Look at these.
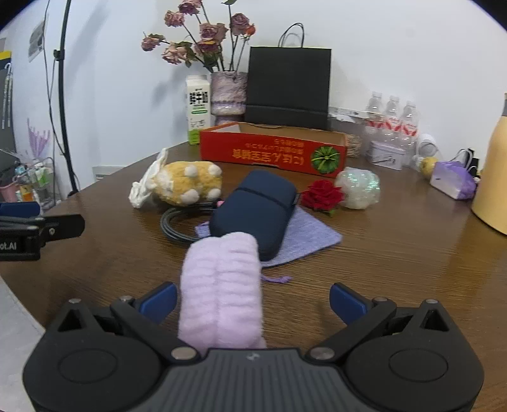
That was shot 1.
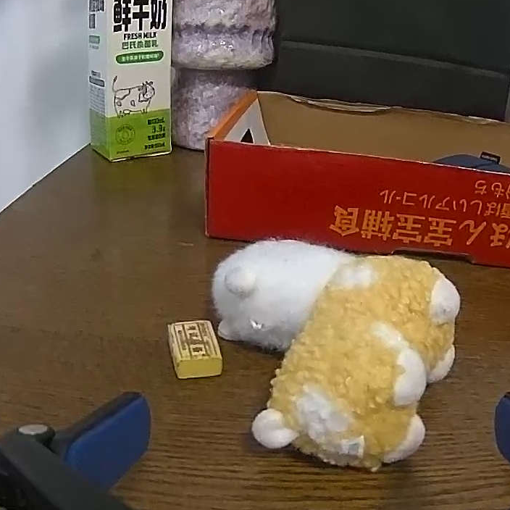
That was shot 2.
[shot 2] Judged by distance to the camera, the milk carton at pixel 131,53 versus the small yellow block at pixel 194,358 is farther.
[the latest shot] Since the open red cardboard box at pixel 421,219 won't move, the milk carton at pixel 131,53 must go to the right in the image to meet it.
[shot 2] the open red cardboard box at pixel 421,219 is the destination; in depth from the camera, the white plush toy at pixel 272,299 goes farther
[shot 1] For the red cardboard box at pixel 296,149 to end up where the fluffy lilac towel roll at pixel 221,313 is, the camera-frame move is 10 centimetres to the left, 21 centimetres down and 32 centimetres back.
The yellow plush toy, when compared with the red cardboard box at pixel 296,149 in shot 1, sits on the left.
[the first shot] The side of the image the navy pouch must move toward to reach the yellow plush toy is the left.
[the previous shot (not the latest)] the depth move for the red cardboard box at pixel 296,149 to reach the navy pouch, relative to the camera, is closer
